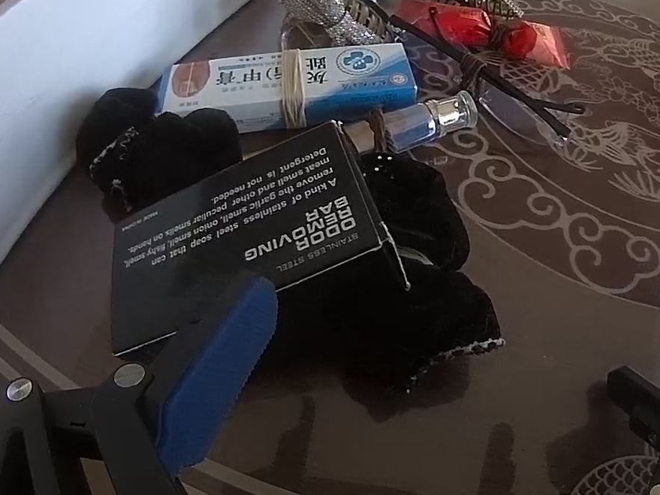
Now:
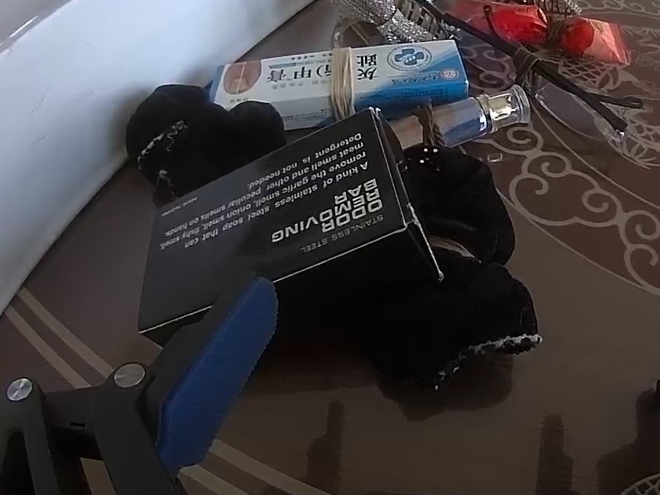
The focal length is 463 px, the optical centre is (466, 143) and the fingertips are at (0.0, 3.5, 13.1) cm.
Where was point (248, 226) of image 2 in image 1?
[217, 243]
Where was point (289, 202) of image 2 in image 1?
[258, 219]
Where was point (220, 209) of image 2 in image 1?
[185, 224]
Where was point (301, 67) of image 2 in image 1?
[250, 70]
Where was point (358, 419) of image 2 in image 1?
[327, 421]
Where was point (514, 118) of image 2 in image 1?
[461, 123]
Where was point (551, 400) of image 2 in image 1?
[508, 395]
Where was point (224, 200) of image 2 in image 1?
[189, 216]
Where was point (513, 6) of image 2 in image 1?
[457, 8]
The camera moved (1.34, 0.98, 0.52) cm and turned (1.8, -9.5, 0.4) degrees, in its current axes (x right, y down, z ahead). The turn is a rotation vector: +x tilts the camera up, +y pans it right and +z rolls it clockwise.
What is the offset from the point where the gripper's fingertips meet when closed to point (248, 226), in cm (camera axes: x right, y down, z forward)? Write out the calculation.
Match in image 1: (217, 243)
Lens distortion: too large to triangulate
Depth ≈ 13.3 cm
Right of the camera ≈ -6.9 cm
Down from the camera ≈ 2.6 cm
From the fingertips = (right, down, depth) - fingertips = (-6.9, 2.6, 13.3) - (0.0, 3.5, 13.1) = (-6.9, -0.9, 0.2) cm
Is that point where the fingertips would close? no
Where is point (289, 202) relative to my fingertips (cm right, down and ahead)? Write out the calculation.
Match in image 1: (258, 219)
Lens distortion: too large to triangulate
Depth ≈ 13.7 cm
Right of the camera ≈ -5.5 cm
Down from the camera ≈ 1.9 cm
From the fingertips = (right, down, depth) - fingertips = (-5.5, 1.9, 13.7) - (0.0, 3.5, 13.1) = (-5.5, -1.6, 0.6) cm
Is that point where the fingertips would close? no
